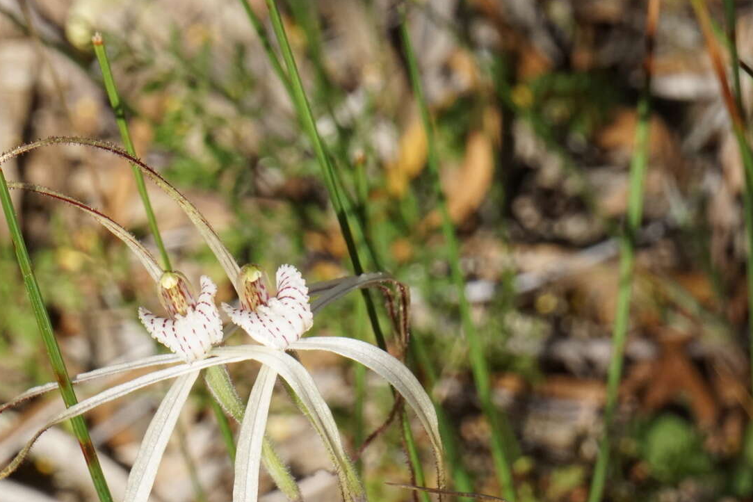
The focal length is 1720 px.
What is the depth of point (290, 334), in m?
0.307
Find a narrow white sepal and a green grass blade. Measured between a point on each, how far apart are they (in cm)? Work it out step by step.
Narrow white sepal: at (143, 482), depth ~ 30.0 cm
Green grass blade: at (127, 144), depth ~ 33.7 cm
Offset across the image ~ 6.6 cm
Depth offset = 33.7 - 30.0 = 3.7 cm
Distance = sqrt(offset across the image**2 + depth offset**2) = sqrt(6.6**2 + 3.7**2) = 7.6 cm
